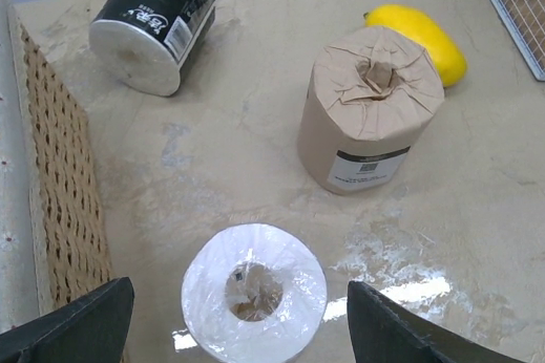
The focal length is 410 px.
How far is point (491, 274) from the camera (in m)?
0.378
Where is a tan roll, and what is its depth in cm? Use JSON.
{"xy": [370, 110], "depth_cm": 31.4}
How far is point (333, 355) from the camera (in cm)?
35.7
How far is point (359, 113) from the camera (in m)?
0.314
